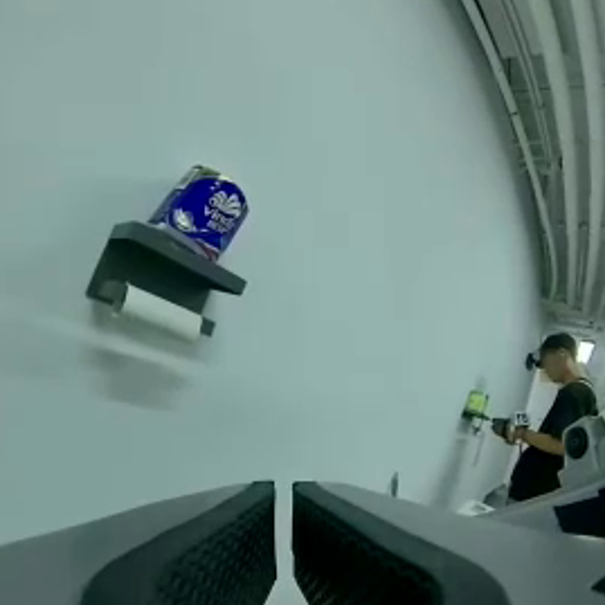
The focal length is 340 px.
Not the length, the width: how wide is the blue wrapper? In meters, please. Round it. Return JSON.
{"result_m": 0.09}
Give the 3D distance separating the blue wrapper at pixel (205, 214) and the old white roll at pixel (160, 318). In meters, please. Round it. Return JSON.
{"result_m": 0.13}
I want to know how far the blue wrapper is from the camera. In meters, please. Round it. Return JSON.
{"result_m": 0.39}
